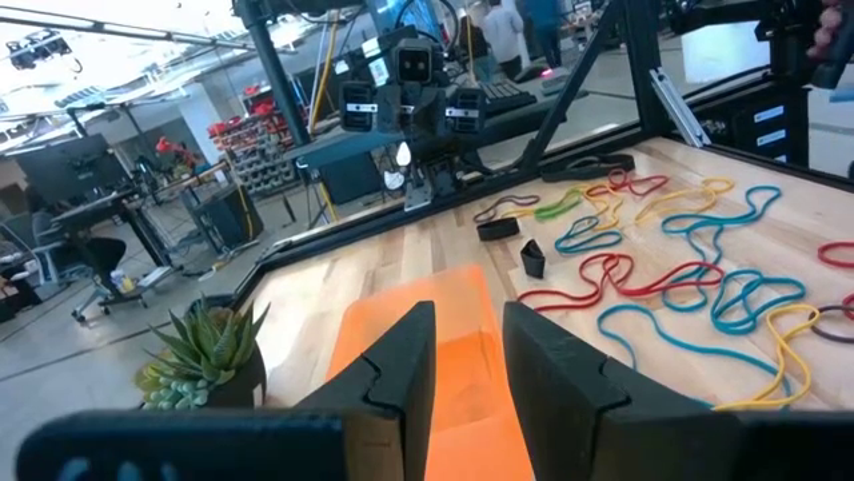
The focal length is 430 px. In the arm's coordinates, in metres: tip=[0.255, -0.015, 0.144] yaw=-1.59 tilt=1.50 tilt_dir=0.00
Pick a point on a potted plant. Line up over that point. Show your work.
Potted plant: at (208, 373)
Spot straight below the gripper: below the image
Offset right in the image: about -0.240 m
Offset up in the image: about 0.185 m
Image right, in the arm's axes = (cos(yaw), sin(yaw)) = (cos(-1.59), sin(-1.59)) = (-0.019, -1.000)
Image up, in the arm's axes = (-sin(yaw), cos(yaw)) = (1.000, -0.019)
Move = offset right * image right + offset up * image up = -0.240 * (-0.019, -1.000) + 0.185 * (1.000, -0.019) = (0.190, 0.236) m
New position = tip + move = (0.255, -0.015) + (0.190, 0.236) = (0.445, 0.221) m
Length of the move = sqrt(0.190^2 + 0.236^2) = 0.303 m
Lined up to begin with (within 0.02 m)? 0.303 >= 0.02, so no
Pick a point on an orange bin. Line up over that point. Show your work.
Orange bin: at (478, 452)
Spot straight below the gripper: below the image
Offset right in the image: about -0.031 m
Offset up in the image: about 0.078 m
Image right, in the arm's axes = (cos(yaw), sin(yaw)) = (cos(-1.59), sin(-1.59)) = (-0.019, -1.000)
Image up, in the arm's axes = (-sin(yaw), cos(yaw)) = (1.000, -0.019)
Move = offset right * image right + offset up * image up = -0.031 * (-0.019, -1.000) + 0.078 * (1.000, -0.019) = (0.079, 0.030) m
New position = tip + move = (0.255, -0.015) + (0.079, 0.030) = (0.334, 0.015) m
Length of the move = sqrt(0.079^2 + 0.030^2) = 0.085 m
Lined up to begin with (within 0.02 m)? 0.085 >= 0.02, so no
